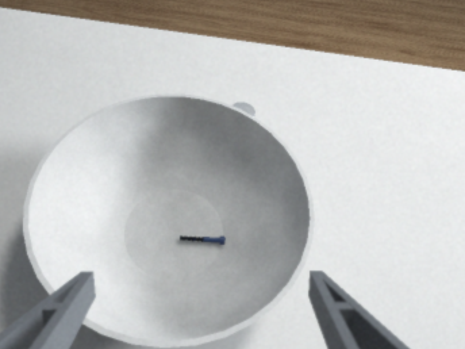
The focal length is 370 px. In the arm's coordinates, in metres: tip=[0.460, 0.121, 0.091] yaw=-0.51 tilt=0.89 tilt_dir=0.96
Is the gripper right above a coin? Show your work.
Coin: pixel (245, 107)
Where the gripper would land if lowered vertically: (190, 333)
Gap right in the picture ≈ 0.047 m
Gap up in the picture ≈ 0.220 m
Picture right, in the arm's axes = (cos(yaw), sin(yaw)) = (cos(-0.51), sin(-0.51)) = (0.873, -0.488)
Picture up, in the arm's axes = (-sin(yaw), cos(yaw)) = (0.488, 0.873)
Move = gap right × picture right + gap up × picture up = 0.047 × (0.873, -0.488) + 0.220 × (0.488, 0.873) = (0.148, 0.169) m
New position = tip + move = (0.460, 0.121) + (0.148, 0.169) = (0.608, 0.290) m
Length of the move = √(0.148² + 0.169²) = 0.225 m
Lined up (within 0.02 m)? 0.225 ≥ 0.02, so no
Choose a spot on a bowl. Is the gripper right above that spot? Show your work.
Bowl: pixel (164, 195)
Where the gripper would land if lowered vertically: (190, 333)
Gap right in the picture ≈ -0.025 m
Gap up in the picture ≈ 0.110 m
Picture right, in the arm's axes = (cos(yaw), sin(yaw)) = (cos(-0.51), sin(-0.51)) = (0.873, -0.488)
Picture up, in the arm's axes = (-sin(yaw), cos(yaw)) = (0.488, 0.873)
Move = gap right × picture right + gap up × picture up = -0.025 × (0.873, -0.488) + 0.110 × (0.488, 0.873) = (0.032, 0.108) m
New position = tip + move = (0.460, 0.121) + (0.032, 0.108) = (0.492, 0.229) m
Length of the move = √(0.032² + 0.108²) = 0.113 m
Lined up (within 0.02 m)? 0.113 ≥ 0.02, so no
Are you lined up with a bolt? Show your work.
Bolt: pixel (204, 240)
Where the gripper would land if lowered vertically: (190, 333)
Gap right in the picture ≈ 0.008 m
Gap up in the picture ≈ 0.071 m
Picture right, in the arm's axes = (cos(yaw), sin(yaw)) = (cos(-0.51), sin(-0.51)) = (0.873, -0.488)
Picture up, in the arm's axes = (-sin(yaw), cos(yaw)) = (0.488, 0.873)
Move = gap right × picture right + gap up × picture up = 0.008 × (0.873, -0.488) + 0.071 × (0.488, 0.873) = (0.042, 0.058) m
New position = tip + move = (0.460, 0.121) + (0.042, 0.058) = (0.502, 0.179) m
Length of the move = √(0.042² + 0.058²) = 0.072 m
Lined up (within 0.02 m)? 0.072 ≥ 0.02, so no
